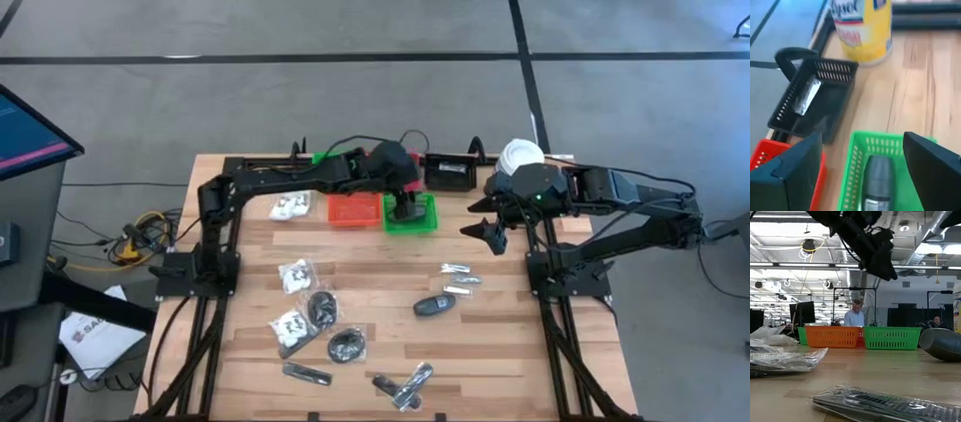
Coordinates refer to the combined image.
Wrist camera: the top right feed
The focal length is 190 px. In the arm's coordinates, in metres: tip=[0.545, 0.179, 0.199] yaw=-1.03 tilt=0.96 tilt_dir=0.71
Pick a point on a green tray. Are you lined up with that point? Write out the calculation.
Green tray: pixel (859, 164)
Going straight down, the gripper lands at: (885, 190)
Gap right in the image ≈ -0.037 m
Gap up in the image ≈ 0.042 m
Image right, in the arm's axes = (cos(yaw), sin(yaw)) = (cos(-1.03), sin(-1.03)) = (0.515, -0.857)
Image up, in the arm's axes = (-sin(yaw), cos(yaw)) = (0.857, 0.515)
Move = gap right · image right + gap up · image up = -0.037 · (0.515, -0.857) + 0.042 · (0.857, 0.515) = (0.017, 0.053) m
New position = tip + move = (0.545, 0.179) + (0.017, 0.053) = (0.562, 0.232) m
Length of the move = √(0.017² + 0.053²) = 0.056 m
Lined up (within 0.02 m)? 0.056 ≥ 0.02, so no
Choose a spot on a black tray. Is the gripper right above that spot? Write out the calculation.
Black tray: pixel (815, 100)
Going straight down, the gripper lands at: (885, 190)
Gap right in the image ≈ -0.120 m
Gap up in the image ≈ 0.175 m
Image right, in the arm's axes = (cos(yaw), sin(yaw)) = (cos(-1.03), sin(-1.03)) = (0.515, -0.857)
Image up, in the arm's axes = (-sin(yaw), cos(yaw)) = (0.857, 0.515)
Move = gap right · image right + gap up · image up = -0.120 · (0.515, -0.857) + 0.175 · (0.857, 0.515) = (0.088, 0.193) m
New position = tip + move = (0.545, 0.179) + (0.088, 0.193) = (0.633, 0.372) m
Length of the move = √(0.088² + 0.193²) = 0.212 m
Lined up (within 0.02 m)? 0.212 ≥ 0.02, so no
